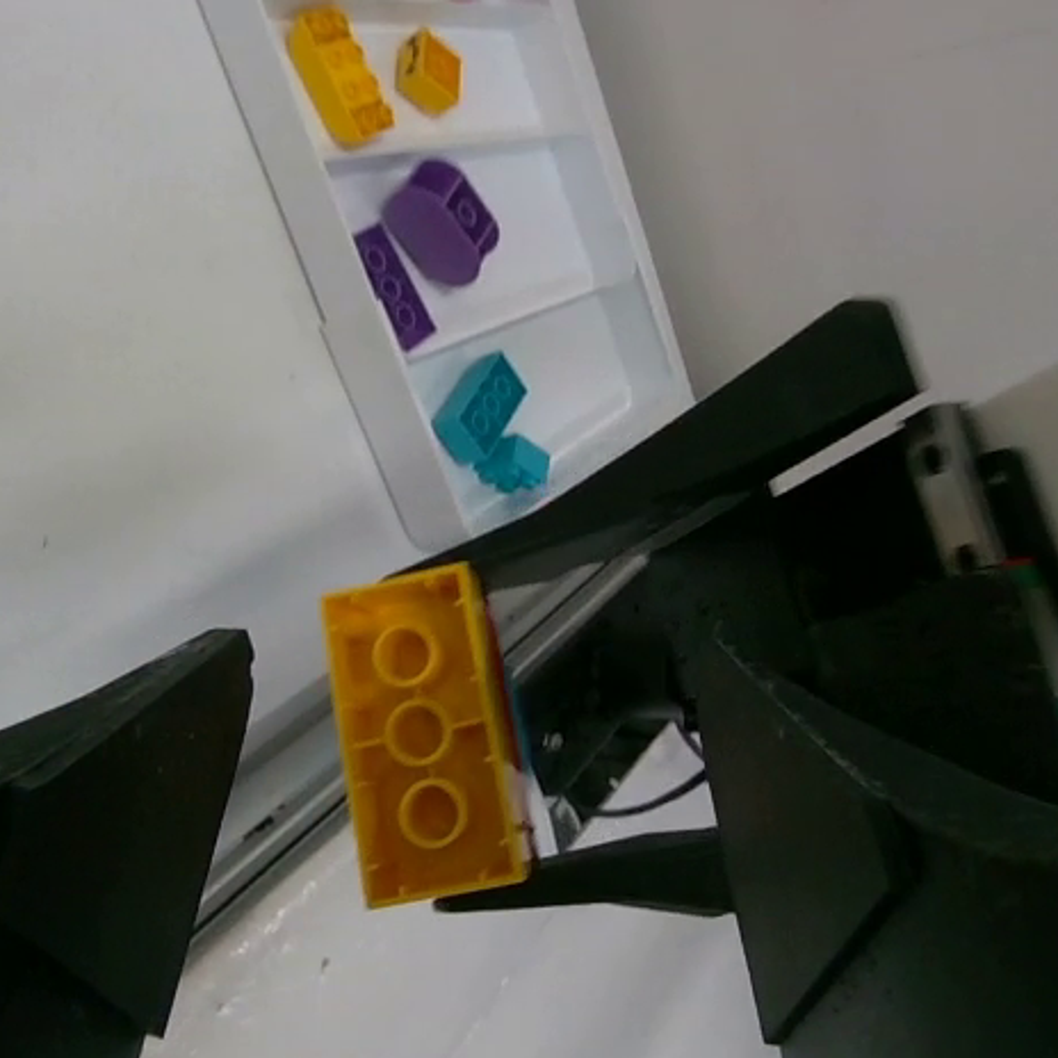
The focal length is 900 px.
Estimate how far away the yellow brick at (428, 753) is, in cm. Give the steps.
Physical size: about 6.3 cm
Opposite edges: (400, 578), (451, 891)
Apparent size = sqrt((451 - 400)^2 + (891 - 578)^2) = 317 px
Depth = focal length * physical size / apparent size = 900 * 6.3 / 317 = 17.9 cm
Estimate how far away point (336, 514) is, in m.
0.449
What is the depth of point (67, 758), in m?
0.090
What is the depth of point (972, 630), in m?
0.158
